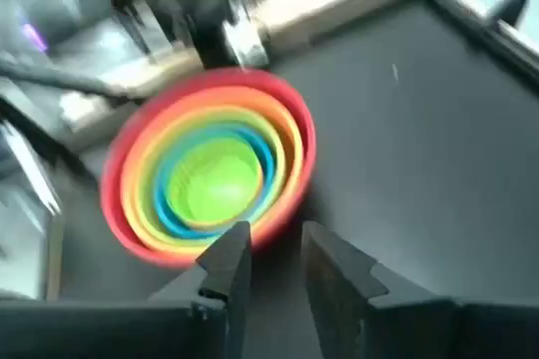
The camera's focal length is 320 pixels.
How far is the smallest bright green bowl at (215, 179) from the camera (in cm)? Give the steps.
Real size ~ 12.6 cm
Opposite edges: (169, 205), (257, 160)
Size in pixels = sqrt((257 - 169)**2 + (205 - 160)**2) = 99 px
Distance from the camera = focal length * real size / size in pixels = 320 * 12.6 / 99 = 40.7 cm
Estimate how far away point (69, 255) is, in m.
0.52
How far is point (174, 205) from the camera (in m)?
0.41
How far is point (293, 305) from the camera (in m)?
0.37
